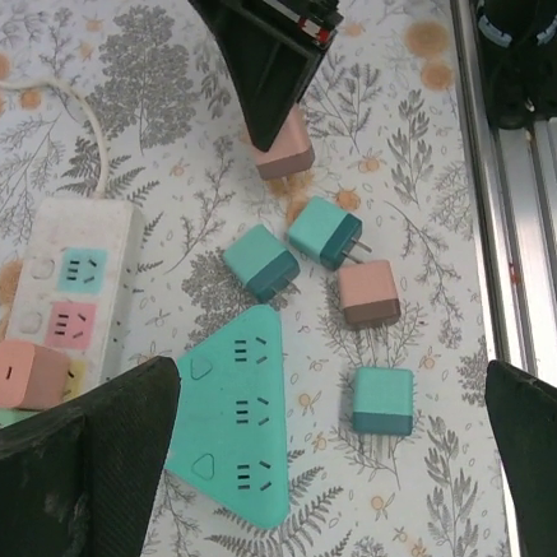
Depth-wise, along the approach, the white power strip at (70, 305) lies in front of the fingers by 15.3 cm.
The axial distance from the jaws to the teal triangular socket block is 6.4 cm.
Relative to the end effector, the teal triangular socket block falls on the left.
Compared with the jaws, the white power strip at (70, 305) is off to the left.
